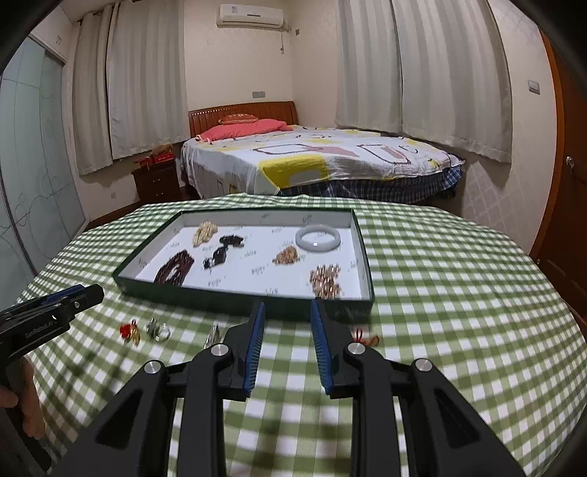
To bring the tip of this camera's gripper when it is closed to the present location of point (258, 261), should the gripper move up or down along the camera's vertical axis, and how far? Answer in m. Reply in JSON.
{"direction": "up", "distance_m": 0.023}

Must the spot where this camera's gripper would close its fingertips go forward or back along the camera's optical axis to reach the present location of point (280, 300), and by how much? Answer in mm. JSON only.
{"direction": "forward", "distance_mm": 75}

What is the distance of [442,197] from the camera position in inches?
51.36

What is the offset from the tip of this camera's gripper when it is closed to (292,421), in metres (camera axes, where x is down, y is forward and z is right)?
(0.092, 0.005, 0.004)

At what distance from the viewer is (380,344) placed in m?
0.187

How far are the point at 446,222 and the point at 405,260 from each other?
23.2cm

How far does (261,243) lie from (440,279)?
10.73 inches

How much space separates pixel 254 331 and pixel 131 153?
2.583 m

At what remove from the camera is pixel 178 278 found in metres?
0.279

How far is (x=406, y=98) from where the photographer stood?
4.092ft

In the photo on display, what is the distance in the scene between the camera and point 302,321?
0.220m

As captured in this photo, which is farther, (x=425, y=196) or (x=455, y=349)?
(x=425, y=196)

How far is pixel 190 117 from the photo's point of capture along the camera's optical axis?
6.617 ft

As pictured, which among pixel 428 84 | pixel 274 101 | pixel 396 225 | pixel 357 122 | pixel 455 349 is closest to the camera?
pixel 455 349

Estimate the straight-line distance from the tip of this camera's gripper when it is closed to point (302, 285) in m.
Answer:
0.137

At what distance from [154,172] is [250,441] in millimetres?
2298

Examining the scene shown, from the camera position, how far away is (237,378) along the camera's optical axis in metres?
0.068

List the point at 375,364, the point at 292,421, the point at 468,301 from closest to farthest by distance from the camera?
the point at 375,364 < the point at 292,421 < the point at 468,301

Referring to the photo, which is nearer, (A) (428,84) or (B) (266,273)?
(B) (266,273)

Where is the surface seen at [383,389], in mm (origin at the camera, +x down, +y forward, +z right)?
(43, 55, 30)

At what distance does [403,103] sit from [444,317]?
1.815 metres

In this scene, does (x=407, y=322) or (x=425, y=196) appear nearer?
(x=407, y=322)

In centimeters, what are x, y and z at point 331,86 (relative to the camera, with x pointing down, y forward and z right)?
(-178.7, 191.1, 49.7)

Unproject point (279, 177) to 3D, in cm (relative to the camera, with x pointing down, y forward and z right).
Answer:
(-20.8, 60.3, -1.8)

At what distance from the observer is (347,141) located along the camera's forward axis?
106.8cm

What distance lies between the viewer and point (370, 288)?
202 mm

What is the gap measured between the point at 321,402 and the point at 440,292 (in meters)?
0.198
